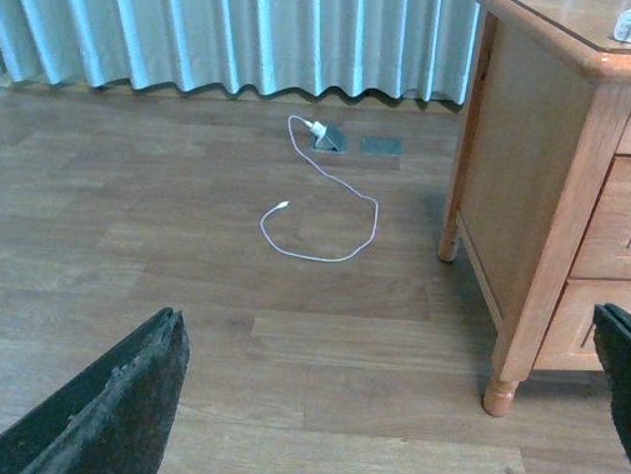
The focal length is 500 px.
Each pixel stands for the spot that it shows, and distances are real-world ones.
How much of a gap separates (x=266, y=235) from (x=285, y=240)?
0.05 meters

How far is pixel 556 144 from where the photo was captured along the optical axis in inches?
19.30

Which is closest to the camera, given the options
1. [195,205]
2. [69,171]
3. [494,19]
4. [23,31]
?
[494,19]

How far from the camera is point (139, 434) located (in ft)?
0.27

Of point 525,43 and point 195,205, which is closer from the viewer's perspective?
point 525,43

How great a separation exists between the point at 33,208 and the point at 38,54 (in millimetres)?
884

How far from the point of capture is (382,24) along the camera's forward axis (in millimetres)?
1655

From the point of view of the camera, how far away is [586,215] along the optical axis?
0.49 meters

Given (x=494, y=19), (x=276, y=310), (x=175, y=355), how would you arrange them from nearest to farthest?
(x=175, y=355) < (x=494, y=19) < (x=276, y=310)

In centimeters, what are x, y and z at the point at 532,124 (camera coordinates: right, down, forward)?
(24.6, -12.7, 55.1)

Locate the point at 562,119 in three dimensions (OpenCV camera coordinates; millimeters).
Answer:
(241, -115, 473)

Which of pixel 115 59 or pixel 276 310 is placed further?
pixel 115 59

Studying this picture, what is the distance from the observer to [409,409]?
2.348 feet

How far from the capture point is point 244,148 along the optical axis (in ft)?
4.81

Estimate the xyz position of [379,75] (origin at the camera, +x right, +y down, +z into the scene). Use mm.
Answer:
(229, -577, 1767)

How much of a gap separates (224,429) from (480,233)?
48.2 cm

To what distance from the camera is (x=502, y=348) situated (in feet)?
2.08

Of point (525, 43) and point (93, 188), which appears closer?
point (525, 43)

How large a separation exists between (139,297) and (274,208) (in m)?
0.39

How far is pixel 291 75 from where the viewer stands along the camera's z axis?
5.856 feet

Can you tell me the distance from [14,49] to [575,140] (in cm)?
194.2

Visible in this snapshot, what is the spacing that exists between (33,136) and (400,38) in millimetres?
1208

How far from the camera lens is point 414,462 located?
2.125 ft
